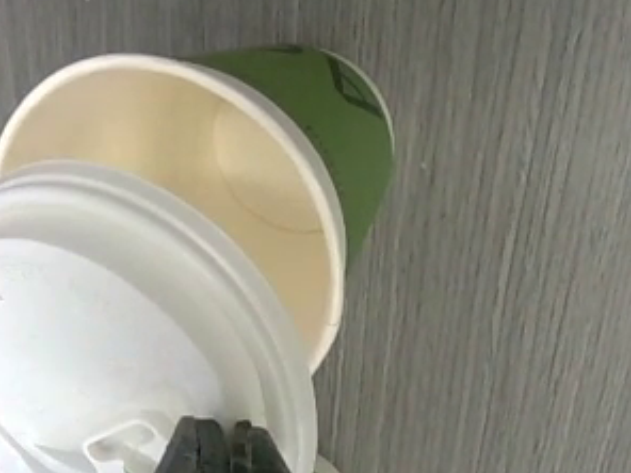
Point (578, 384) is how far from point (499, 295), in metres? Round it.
Straight line: 0.04 m.
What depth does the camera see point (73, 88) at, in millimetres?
I'd say 176 mm.
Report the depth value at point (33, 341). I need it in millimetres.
Around 154 mm.
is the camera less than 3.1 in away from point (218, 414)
No.
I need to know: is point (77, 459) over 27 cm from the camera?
No.
